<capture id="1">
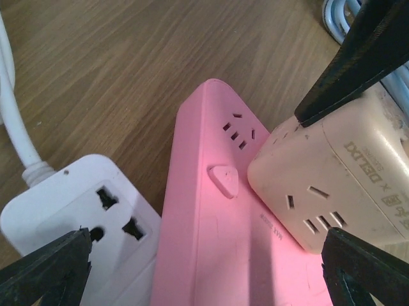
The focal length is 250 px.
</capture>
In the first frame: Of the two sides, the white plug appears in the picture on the right.
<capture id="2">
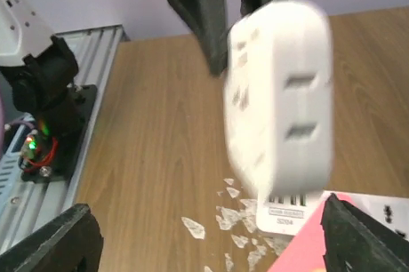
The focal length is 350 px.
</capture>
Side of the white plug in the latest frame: right.
